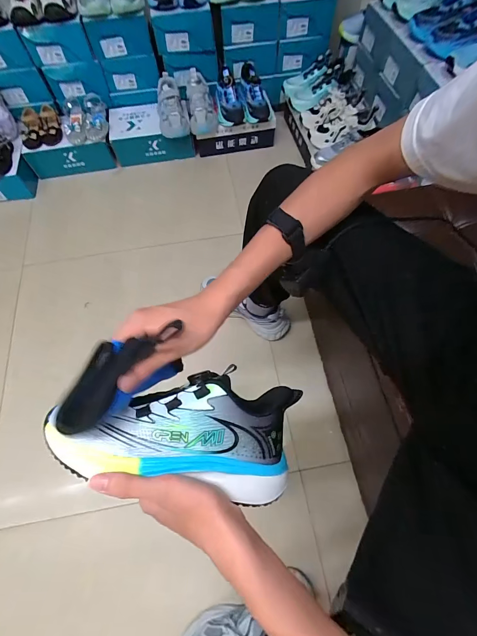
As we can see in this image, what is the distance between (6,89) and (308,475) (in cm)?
177.0

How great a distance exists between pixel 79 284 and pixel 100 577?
815mm

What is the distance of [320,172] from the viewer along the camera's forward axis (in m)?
0.382

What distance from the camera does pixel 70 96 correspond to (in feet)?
4.047

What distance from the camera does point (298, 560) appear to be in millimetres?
796

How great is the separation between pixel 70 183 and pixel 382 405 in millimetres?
1444

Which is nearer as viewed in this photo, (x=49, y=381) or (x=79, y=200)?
(x=49, y=381)

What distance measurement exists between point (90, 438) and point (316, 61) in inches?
57.11

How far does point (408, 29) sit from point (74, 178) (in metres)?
1.292

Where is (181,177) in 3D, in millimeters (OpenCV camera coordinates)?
(-262, -643, 1406)

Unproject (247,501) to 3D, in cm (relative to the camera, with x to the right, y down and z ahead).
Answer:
(1.0, 18.8, 31.4)

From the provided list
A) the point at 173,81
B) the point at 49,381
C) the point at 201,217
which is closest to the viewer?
the point at 49,381

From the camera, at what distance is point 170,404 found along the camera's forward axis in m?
0.320

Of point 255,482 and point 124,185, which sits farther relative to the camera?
point 124,185

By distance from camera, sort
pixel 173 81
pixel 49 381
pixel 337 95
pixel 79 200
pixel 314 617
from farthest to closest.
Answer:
pixel 79 200 > pixel 173 81 > pixel 337 95 > pixel 49 381 > pixel 314 617

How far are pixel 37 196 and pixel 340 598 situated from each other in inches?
61.57

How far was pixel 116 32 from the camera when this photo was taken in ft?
3.675

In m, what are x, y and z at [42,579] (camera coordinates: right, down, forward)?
(-0.473, 0.632, 0.742)

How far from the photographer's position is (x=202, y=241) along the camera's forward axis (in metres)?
1.098

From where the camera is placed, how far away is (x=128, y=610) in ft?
2.428

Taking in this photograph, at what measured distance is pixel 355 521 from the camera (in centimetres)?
73.4

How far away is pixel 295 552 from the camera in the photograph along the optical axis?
0.807 metres

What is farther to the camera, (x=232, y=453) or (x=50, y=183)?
(x=50, y=183)
